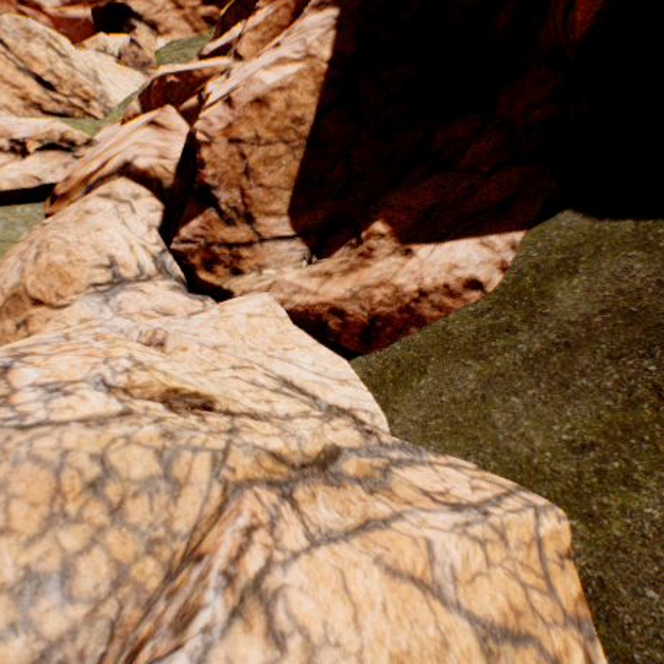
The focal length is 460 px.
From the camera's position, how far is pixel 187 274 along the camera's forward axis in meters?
12.8

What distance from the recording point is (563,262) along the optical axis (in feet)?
28.7

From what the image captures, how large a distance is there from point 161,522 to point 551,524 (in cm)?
518

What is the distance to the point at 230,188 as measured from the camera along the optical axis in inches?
493

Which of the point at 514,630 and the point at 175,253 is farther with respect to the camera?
the point at 175,253

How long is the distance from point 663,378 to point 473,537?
393cm

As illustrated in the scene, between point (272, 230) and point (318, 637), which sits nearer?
point (318, 637)

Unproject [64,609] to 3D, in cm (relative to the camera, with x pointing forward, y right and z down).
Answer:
(366, -212, 218)

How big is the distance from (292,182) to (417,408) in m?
7.53

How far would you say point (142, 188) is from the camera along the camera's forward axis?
14.9 metres

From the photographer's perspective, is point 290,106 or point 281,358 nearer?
point 281,358

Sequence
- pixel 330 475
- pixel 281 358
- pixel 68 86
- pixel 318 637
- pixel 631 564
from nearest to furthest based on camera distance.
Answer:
pixel 318 637, pixel 330 475, pixel 631 564, pixel 281 358, pixel 68 86

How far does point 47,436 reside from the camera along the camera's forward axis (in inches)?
168

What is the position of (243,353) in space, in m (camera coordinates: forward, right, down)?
(9.07, -1.75, 0.41)

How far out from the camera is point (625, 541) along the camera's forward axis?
6.34m

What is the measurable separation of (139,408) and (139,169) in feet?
41.3

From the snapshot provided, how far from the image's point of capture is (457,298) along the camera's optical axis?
961cm

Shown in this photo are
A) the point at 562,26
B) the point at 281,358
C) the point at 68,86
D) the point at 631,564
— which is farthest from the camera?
the point at 68,86

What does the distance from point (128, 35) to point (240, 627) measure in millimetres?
39922

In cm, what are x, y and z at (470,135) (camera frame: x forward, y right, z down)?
(1201, 360, -514)

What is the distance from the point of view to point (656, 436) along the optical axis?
6768 mm

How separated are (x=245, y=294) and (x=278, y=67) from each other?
6740 millimetres

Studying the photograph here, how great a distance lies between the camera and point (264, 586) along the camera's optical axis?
12.5ft
